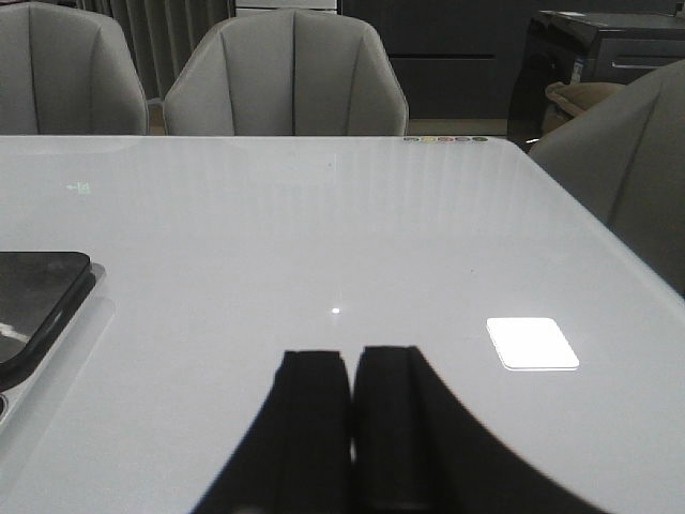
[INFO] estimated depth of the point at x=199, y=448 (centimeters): 32.0
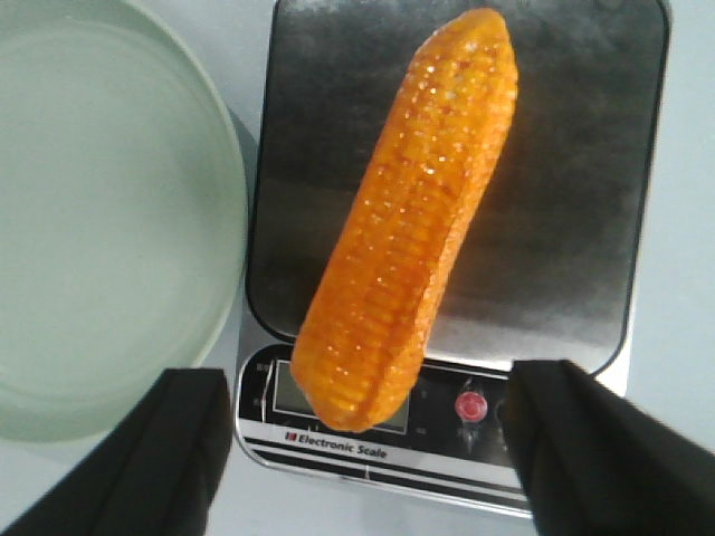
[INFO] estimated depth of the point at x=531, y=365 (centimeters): 11.9
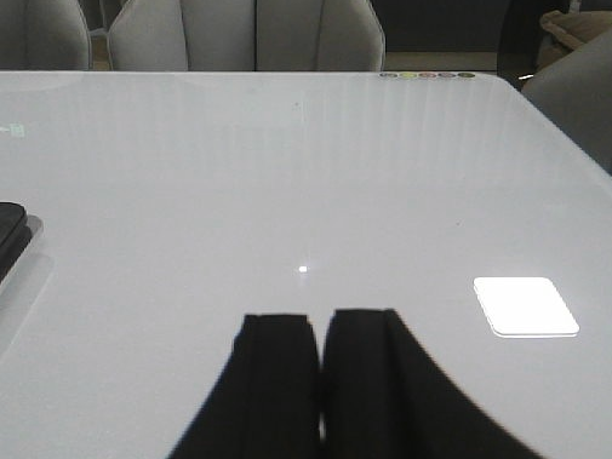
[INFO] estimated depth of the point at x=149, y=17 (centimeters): 103.7
